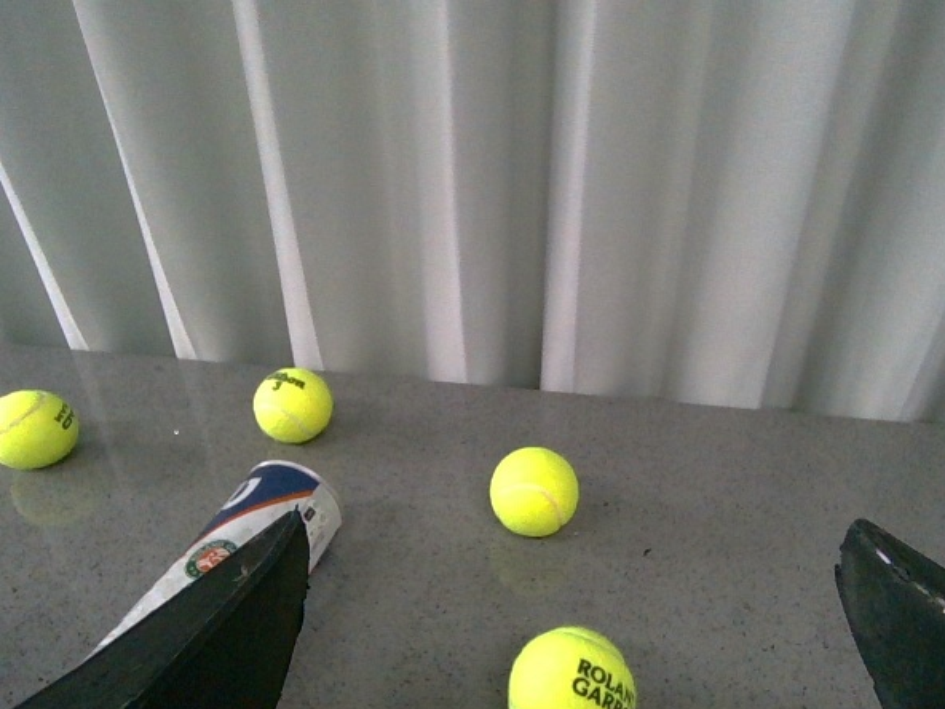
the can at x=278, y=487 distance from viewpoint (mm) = 421
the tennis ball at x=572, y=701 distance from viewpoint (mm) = 306
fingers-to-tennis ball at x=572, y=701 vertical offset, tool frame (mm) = down by 214
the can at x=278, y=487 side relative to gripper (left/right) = left
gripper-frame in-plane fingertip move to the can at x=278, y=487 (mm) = left by 164 and down by 197
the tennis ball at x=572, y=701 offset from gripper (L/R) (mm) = right by 21
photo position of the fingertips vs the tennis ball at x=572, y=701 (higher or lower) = higher
